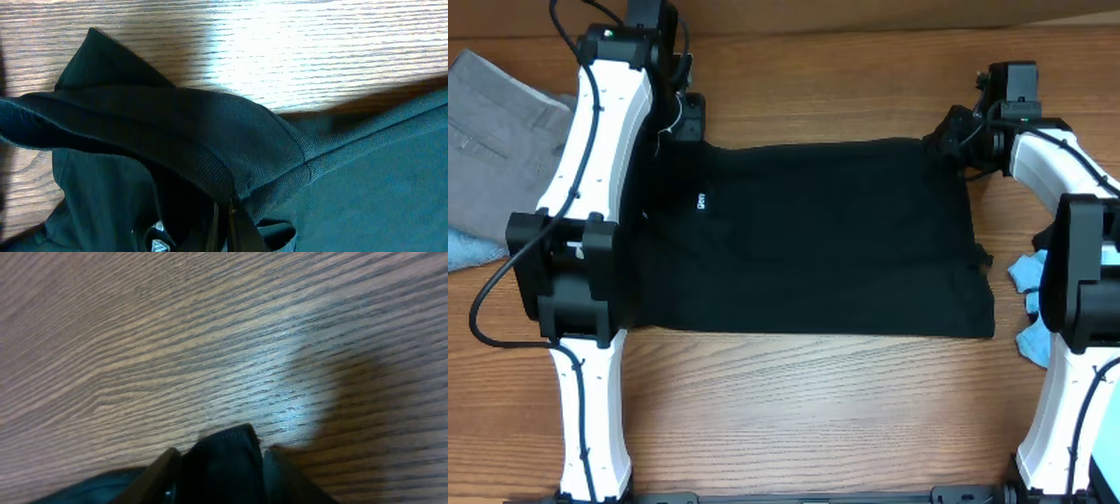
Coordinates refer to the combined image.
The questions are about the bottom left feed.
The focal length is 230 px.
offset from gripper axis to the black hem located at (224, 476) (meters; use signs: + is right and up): 0.001, -0.016
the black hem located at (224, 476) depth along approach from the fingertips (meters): 0.006
